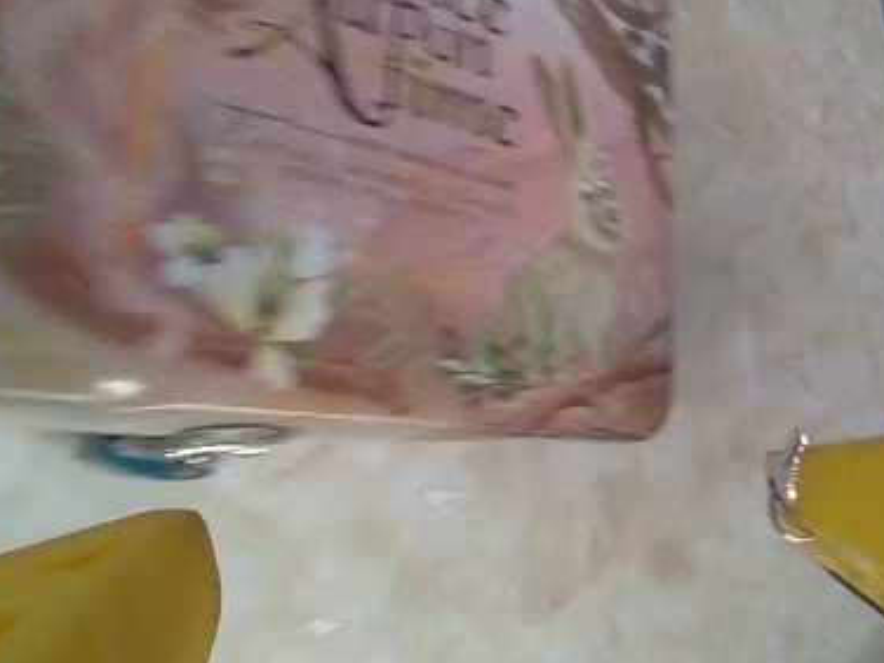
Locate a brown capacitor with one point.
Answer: I can't tell, because I don't see any brown capacitor.
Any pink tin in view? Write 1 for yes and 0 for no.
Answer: 1
